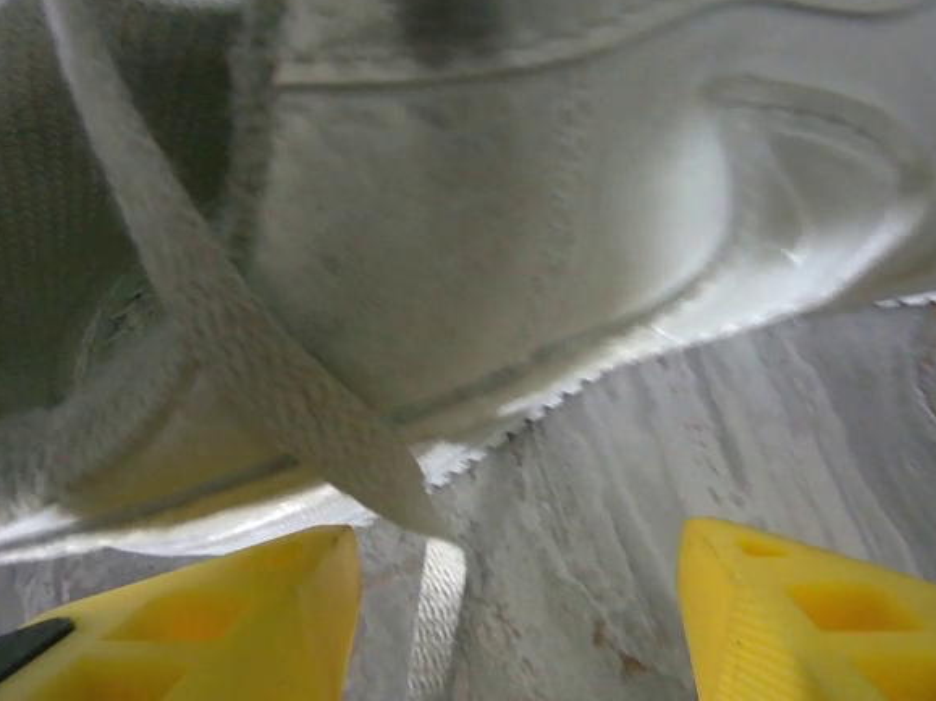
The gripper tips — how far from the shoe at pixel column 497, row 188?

Around 6.2 centimeters, I'd say.

